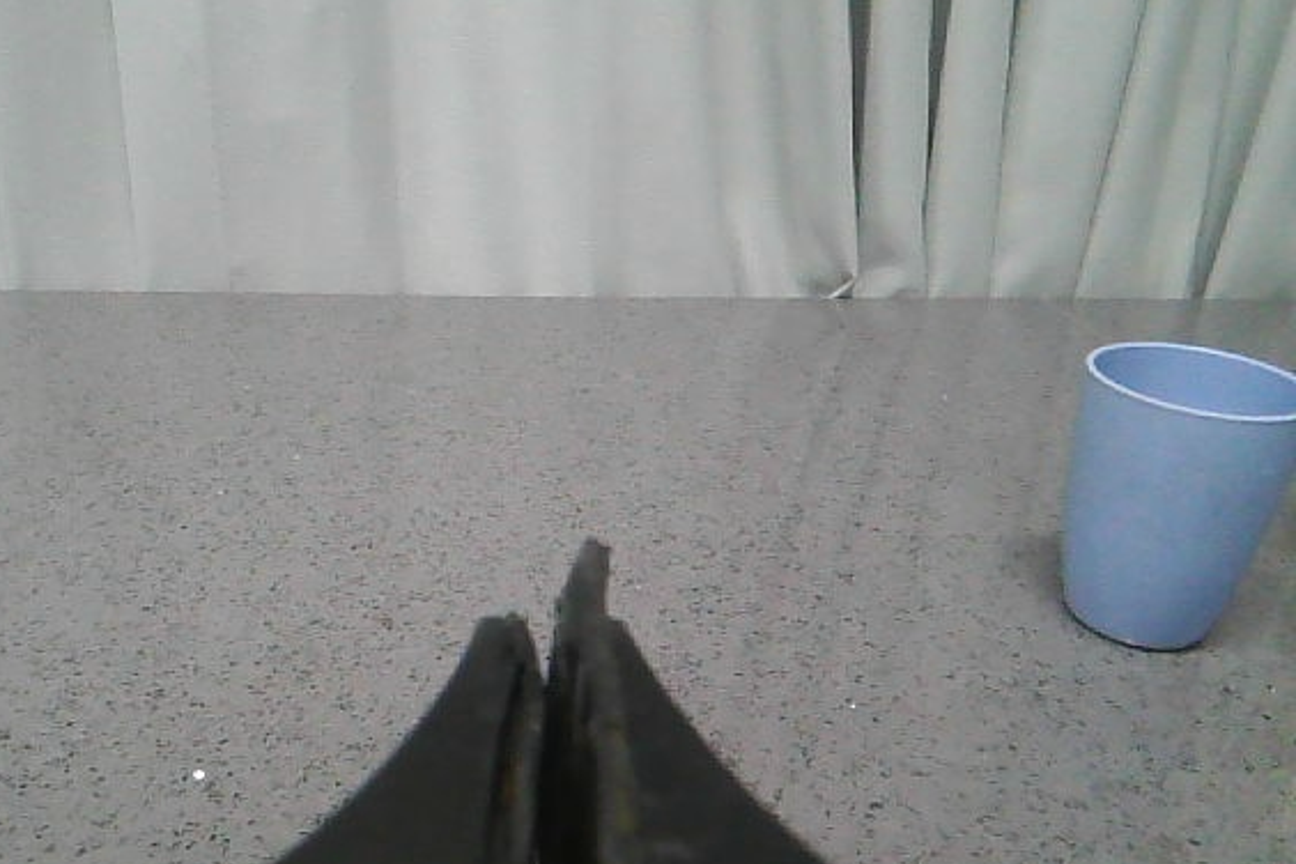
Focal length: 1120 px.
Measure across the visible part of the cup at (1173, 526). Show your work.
Actual size ≈ 12.0 cm
Edges: (1157, 649), (1198, 349)
Apparent size = sqrt((1198 - 1157)^2 + (649 - 349)^2) = 303 px
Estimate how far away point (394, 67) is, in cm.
78.0
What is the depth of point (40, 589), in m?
0.46
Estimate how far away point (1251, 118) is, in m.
0.84
